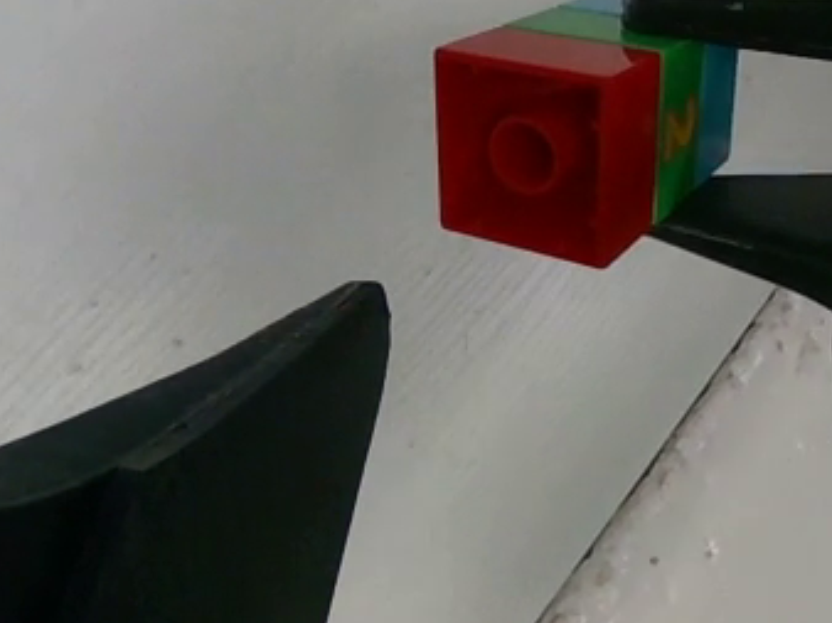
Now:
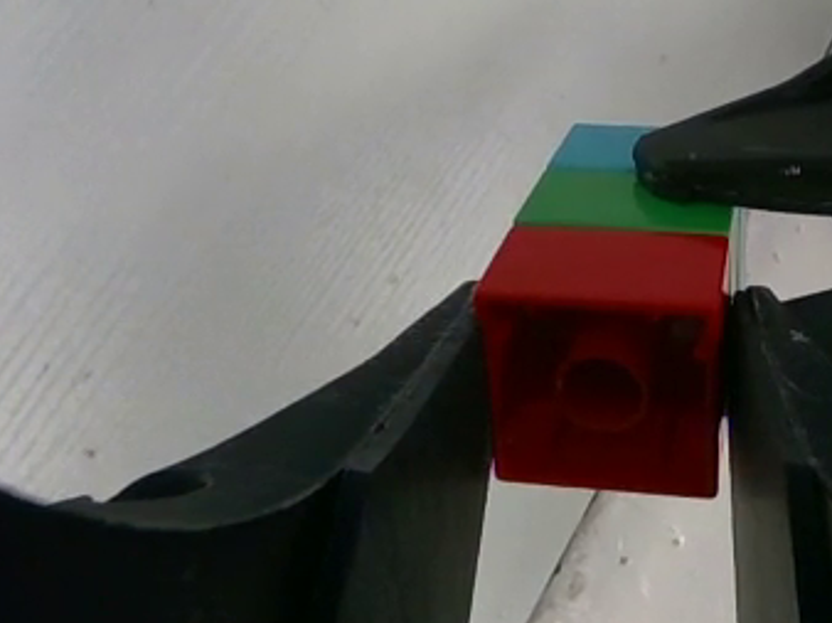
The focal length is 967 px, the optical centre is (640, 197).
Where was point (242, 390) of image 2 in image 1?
hidden
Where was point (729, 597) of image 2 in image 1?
out of view
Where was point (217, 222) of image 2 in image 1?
[317, 156]
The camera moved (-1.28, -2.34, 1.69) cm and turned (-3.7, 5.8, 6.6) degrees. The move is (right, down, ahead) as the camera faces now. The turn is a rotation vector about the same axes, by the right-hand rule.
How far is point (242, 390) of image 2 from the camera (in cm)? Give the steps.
In image 1: hidden, so can't triangulate
Depth by eye ≈ 26.1 cm
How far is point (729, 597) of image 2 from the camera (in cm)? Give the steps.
In image 1: out of view, so can't triangulate
Depth by eye ≈ 48.2 cm
